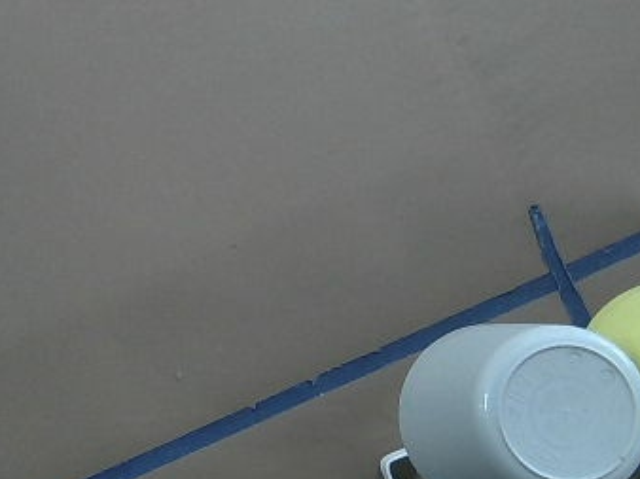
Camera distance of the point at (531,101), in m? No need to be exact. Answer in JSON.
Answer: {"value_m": 0.47}
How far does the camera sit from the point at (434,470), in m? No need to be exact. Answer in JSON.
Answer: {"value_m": 0.33}
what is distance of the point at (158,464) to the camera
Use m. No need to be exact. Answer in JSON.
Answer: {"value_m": 0.42}
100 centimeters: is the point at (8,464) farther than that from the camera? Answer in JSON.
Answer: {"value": false}
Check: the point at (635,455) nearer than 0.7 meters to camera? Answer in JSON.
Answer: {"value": true}
